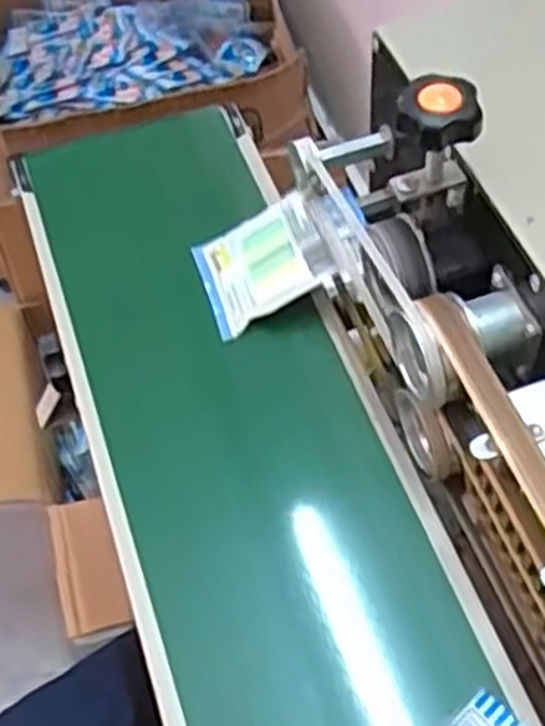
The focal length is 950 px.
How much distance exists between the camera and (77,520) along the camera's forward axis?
901mm

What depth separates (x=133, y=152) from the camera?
62.3cm

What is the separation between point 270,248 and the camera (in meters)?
0.529

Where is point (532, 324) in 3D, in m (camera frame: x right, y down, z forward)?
(0.117, -0.017, 0.423)

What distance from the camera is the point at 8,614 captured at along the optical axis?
115.4 centimetres

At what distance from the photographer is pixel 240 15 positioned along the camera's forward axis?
54.45 inches

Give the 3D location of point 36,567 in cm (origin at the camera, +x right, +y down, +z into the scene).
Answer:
(-28.1, 24.4, 114.9)

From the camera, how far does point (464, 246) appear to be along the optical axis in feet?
1.503

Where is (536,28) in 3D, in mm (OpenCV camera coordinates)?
(136, -172, 479)

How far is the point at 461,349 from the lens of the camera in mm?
420

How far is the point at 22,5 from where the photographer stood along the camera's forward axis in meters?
1.336

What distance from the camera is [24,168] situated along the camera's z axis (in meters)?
0.616
